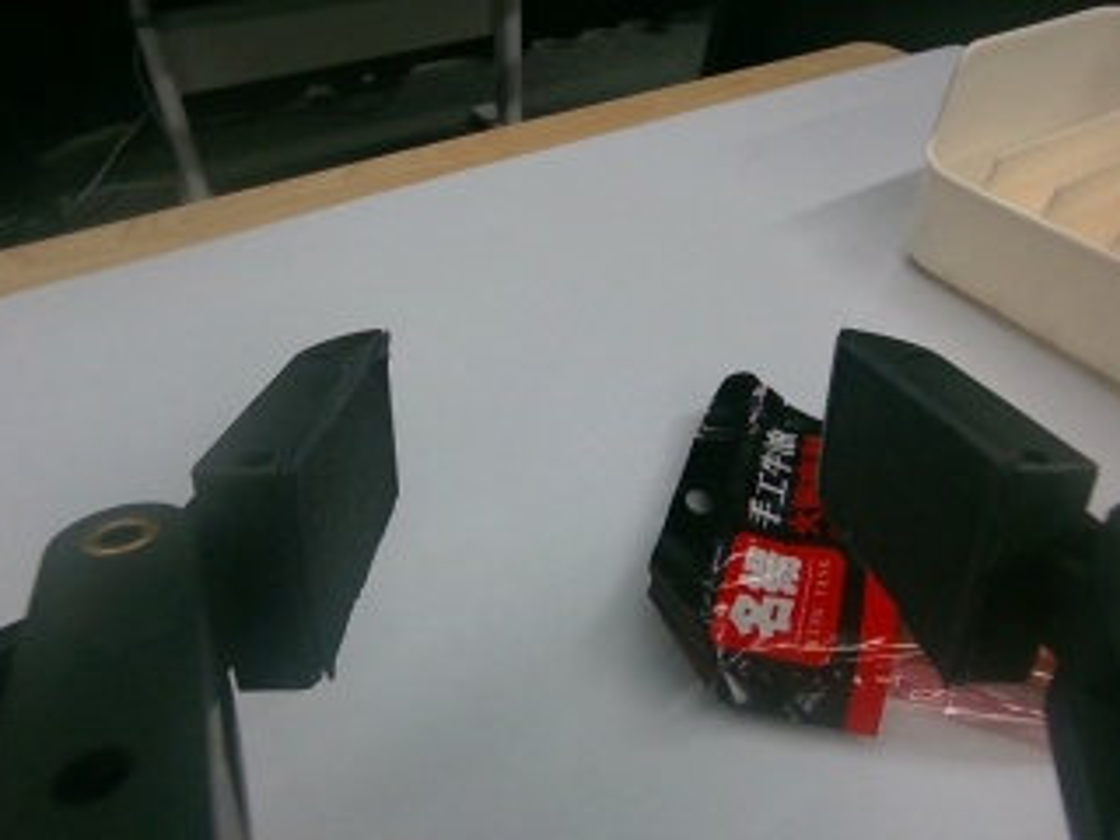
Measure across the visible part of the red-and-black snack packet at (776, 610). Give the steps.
Physical size ≈ 9.8 cm
Opposite edges: (700, 427), (822, 722)
Size in pixels = sqrt((822 - 700)^2 + (722 - 427)^2) = 319 px
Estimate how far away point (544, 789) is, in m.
0.184
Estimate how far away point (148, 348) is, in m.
0.295
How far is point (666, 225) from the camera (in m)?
0.377
